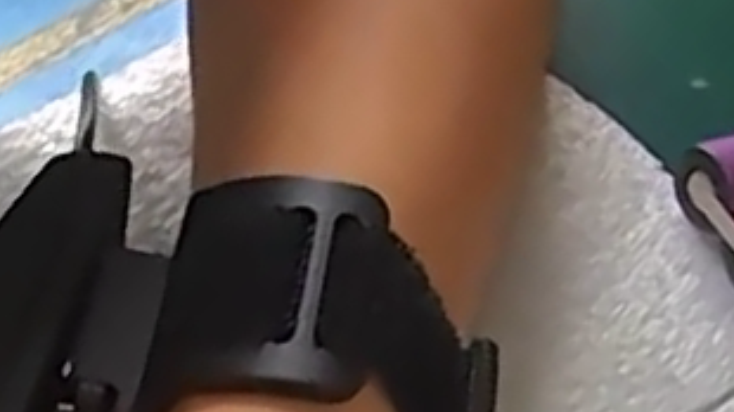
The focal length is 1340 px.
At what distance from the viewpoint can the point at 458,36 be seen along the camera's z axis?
0.769 feet

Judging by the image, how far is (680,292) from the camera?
0.849 ft

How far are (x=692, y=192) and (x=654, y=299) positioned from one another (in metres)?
0.026

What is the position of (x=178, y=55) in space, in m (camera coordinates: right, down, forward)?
(-0.041, -0.033, 0.295)

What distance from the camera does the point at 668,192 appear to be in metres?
0.274

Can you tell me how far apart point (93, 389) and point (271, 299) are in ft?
0.118

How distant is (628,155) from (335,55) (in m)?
0.087

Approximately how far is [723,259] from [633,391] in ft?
0.121

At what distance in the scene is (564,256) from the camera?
0.262 meters

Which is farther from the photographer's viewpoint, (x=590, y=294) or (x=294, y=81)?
(x=590, y=294)

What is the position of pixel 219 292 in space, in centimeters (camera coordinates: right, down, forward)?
(-2.1, 1.2, 18.8)

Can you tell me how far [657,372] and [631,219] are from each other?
3.6cm

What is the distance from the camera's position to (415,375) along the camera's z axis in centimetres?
19.5

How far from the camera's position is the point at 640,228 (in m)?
0.269

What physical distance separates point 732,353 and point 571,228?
40 millimetres

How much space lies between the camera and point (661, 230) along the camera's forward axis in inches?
10.58

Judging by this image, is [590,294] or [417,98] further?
[590,294]

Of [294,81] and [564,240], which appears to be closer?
[294,81]

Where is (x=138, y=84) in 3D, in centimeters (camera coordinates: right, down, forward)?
(-5.0, -2.7, 29.3)

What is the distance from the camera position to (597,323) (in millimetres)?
253

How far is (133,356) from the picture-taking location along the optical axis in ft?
0.676
